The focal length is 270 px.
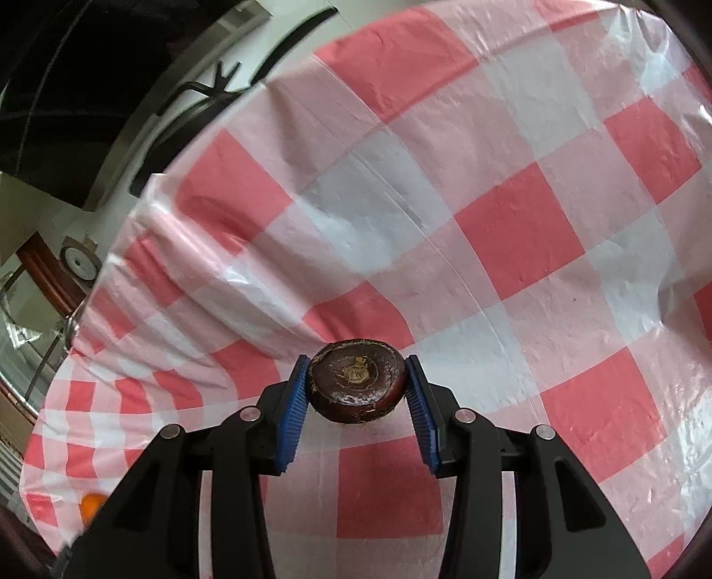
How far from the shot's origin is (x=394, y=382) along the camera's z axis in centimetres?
10.1

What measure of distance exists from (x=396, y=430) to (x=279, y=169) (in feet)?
0.478

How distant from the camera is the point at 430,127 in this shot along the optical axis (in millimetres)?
102

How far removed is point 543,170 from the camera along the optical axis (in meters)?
0.105

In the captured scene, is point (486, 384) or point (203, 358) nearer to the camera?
point (486, 384)

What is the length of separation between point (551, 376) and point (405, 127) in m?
0.135

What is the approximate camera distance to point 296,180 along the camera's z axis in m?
0.121

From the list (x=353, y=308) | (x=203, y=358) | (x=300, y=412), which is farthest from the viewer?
(x=203, y=358)

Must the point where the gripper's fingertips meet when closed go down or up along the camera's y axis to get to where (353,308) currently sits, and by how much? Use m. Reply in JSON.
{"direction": "up", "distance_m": 0.029}

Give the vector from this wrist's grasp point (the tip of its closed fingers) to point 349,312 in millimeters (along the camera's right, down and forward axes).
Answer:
(-6, -26, 45)

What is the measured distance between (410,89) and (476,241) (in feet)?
0.275

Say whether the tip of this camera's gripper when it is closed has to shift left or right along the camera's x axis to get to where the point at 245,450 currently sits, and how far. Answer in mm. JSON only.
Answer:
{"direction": "left", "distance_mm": 30}

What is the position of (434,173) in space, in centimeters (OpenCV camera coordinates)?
(3.6, -5.7, 11.6)

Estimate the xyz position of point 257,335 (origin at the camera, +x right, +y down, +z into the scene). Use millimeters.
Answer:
(-72, 29, 188)

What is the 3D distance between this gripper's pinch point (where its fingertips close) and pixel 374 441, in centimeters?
4.4

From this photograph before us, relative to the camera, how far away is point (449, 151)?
10.8cm

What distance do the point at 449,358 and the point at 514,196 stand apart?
0.310 ft

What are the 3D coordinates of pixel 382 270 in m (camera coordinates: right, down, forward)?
(0.014, -0.014, 0.151)

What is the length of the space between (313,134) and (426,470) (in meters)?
0.165

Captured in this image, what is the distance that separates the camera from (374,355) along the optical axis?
0.371 feet

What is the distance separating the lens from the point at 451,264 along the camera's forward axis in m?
0.144

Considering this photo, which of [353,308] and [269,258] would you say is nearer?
[269,258]

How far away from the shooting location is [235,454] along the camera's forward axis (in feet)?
0.184

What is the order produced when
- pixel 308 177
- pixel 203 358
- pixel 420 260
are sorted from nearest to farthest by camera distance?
1. pixel 308 177
2. pixel 420 260
3. pixel 203 358

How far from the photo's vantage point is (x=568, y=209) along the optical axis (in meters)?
0.106

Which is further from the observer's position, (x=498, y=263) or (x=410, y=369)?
(x=498, y=263)

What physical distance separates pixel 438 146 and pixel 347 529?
191 millimetres
